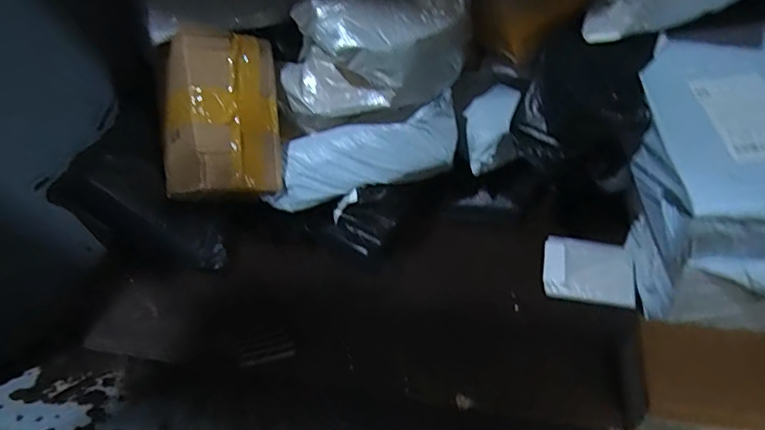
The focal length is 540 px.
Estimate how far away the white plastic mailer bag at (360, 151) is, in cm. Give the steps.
Edges: (263, 197), (457, 135)
Real size: about 30.5 cm
Size in pixels = sqrt((457 - 263)^2 + (197 - 135)^2) = 204 px
Distance = focal length * real size / size in pixels = 540 * 30.5 / 204 = 80.7 cm
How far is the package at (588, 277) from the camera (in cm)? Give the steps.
Edges: (542, 265), (634, 278)
Real size: about 14.3 cm
Size in pixels = sqrt((634 - 542)^2 + (278 - 265)^2) = 93 px
Distance = focal length * real size / size in pixels = 540 * 14.3 / 93 = 83.0 cm
